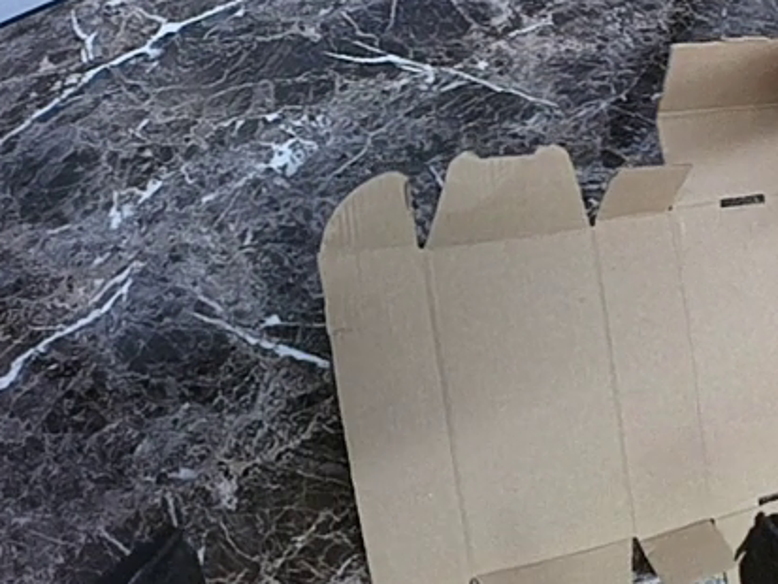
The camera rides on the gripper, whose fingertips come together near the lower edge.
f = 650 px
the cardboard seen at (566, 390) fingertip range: 24.7 centimetres
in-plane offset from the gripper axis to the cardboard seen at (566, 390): right 5.2 centimetres; down 12.8 centimetres
